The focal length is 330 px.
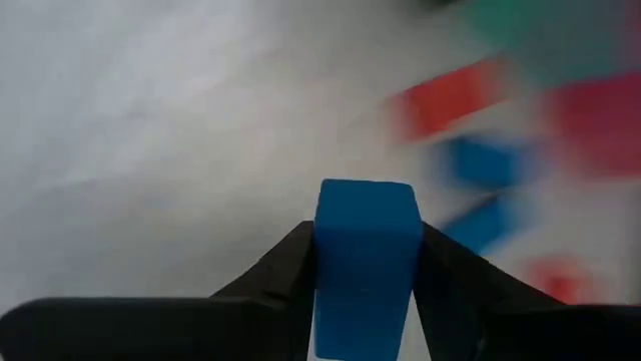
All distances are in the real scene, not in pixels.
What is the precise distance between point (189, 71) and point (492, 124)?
8.88 inches

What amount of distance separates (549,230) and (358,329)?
27.5cm

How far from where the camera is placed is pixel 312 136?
0.576 feet

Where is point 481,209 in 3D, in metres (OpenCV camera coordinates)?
(0.112, 0.018, 0.228)

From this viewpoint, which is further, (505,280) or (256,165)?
(256,165)

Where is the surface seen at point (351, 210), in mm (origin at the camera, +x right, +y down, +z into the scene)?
(8, 7, 90)

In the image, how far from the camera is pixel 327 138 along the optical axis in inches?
7.09

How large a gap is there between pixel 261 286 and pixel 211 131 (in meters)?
0.10

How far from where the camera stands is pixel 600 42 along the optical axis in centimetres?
29.5

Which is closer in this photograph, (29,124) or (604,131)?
(29,124)

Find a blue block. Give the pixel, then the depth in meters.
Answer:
[365,262], 0.088 meters

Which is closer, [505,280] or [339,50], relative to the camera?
[505,280]

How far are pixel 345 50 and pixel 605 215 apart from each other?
1.187ft

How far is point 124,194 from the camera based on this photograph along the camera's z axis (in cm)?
13.0

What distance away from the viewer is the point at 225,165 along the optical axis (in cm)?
15.1

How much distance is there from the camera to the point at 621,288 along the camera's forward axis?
36.7 centimetres

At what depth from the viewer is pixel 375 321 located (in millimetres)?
98

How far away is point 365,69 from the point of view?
7.69 inches
